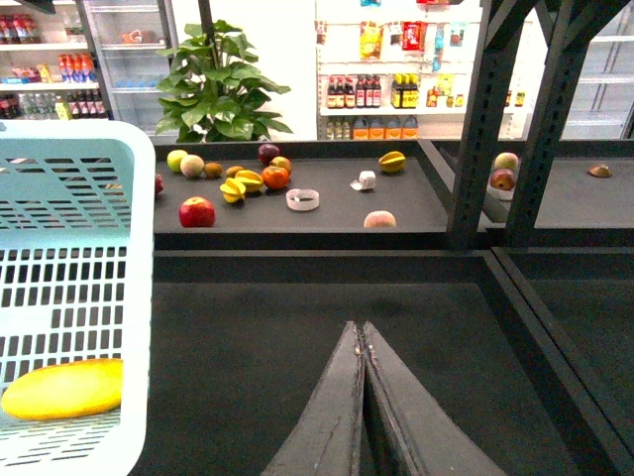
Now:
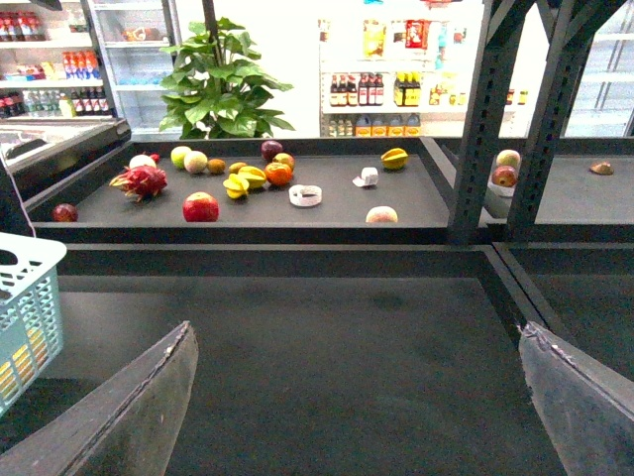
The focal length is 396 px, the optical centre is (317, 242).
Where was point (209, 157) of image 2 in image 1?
[206, 160]
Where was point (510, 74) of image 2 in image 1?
[509, 78]
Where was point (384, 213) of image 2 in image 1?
[382, 218]
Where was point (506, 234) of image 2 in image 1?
[505, 239]
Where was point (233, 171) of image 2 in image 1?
[230, 174]
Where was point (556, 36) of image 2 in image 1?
[554, 40]
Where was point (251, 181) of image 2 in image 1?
[247, 185]
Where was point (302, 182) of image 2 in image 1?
[299, 186]
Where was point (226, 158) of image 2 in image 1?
[223, 161]
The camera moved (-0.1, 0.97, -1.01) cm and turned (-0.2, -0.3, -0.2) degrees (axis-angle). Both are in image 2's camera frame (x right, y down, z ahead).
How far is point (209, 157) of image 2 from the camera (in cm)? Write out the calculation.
In image 1: (206, 160)
Lens distortion: small
Corrected for the turn = (206, 160) rotated by (0.2, 0.3, 0.2) degrees = (208, 158)
Shift in x = 208 - 209 = -1 px, too small to triangulate
Depth by eye ≈ 162.9 cm
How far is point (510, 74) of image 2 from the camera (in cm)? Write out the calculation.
In image 1: (509, 78)
Lens distortion: small
Corrected for the turn = (509, 78) rotated by (0.2, 0.3, 0.2) degrees = (512, 77)
Shift in y = 77 - 74 = 3 px, too small to triangulate
Depth by eye ≈ 66.6 cm
